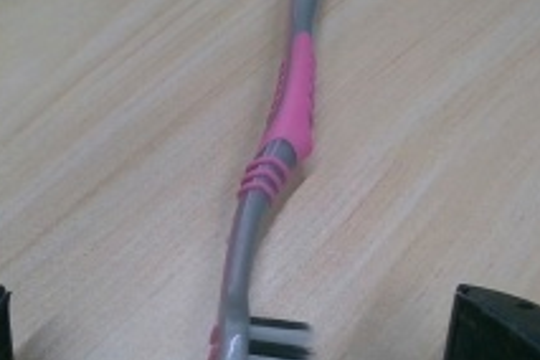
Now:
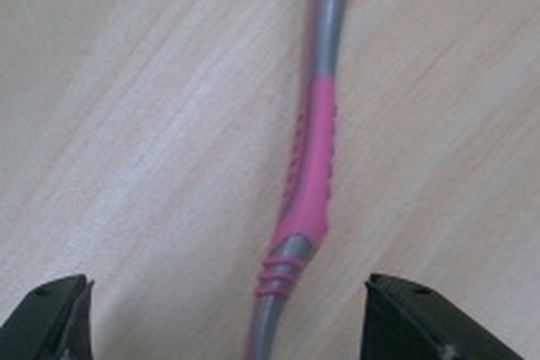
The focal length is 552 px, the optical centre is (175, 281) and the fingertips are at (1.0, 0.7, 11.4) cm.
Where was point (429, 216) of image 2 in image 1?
[418, 159]
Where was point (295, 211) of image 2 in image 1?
[277, 124]
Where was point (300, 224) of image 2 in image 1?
[283, 132]
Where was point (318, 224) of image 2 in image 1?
[302, 137]
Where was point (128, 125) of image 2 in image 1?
[121, 83]
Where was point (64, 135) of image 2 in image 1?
[62, 87]
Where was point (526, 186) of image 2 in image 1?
[510, 140]
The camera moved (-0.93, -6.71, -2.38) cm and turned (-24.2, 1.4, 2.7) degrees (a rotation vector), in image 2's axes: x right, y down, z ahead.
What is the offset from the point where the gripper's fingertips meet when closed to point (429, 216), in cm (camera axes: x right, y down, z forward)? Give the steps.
In image 1: (418, 159)
Lens distortion: small
Without the rotation = (418, 159) rotated by (24.2, -1.4, -2.7) degrees = (440, -141)
Parallax in y = -141 - 216 = -357 px
Pixels from centre = -141 - 281 = -422 px
Depth = (focal length * move down - pixels from centre * move ahead) / parallax = (552 * (-6.71) - (-422) * (-2.38)) / (-357) = (-3703.92 - 1004.36) / (-357) = -4708.28 / (-357) = 13.2 cm
Right of the camera = (x - centre x) * depth / focal length = (429 - 175) * 13.2 / 552 = 6.1 cm
Down from the camera = (y - centre y) * depth / focal length = (216 - 281) * 13.2 / 552 = -1.6 cm
From the fingertips = (right, down, depth) - fingertips = (6.1, -1.6, 13.2) - (1.0, 0.7, 11.4) = (5.1, -2.3, 1.8) cm
If I closed now, would that point be between the fingertips? no
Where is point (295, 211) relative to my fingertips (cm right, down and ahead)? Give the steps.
In image 1: (277, 124)
Lens distortion: small
Without the rotation = (277, 124) rotated by (24.2, -1.4, -2.7) degrees = (272, -188)
Parallax in y = -188 - 211 = -399 px
Pixels from centre = -188 - 281 = -469 px
Depth = (focal length * move down - pixels from centre * move ahead) / parallax = (552 * (-6.71) - (-469) * (-2.38)) / (-399) = (-3703.92 - 1116.22) / (-399) = -4820.14 / (-399) = 12.1 cm
Right of the camera = (x - centre x) * depth / focal length = (295 - 175) * 12.1 / 552 = 2.6 cm
Down from the camera = (y - centre y) * depth / focal length = (211 - 281) * 12.1 / 552 = -1.5 cm
From the fingertips = (right, down, depth) - fingertips = (2.6, -1.5, 12.1) - (1.0, 0.7, 11.4) = (1.6, -2.2, 0.7) cm
If I closed now, would that point be between the fingertips? no
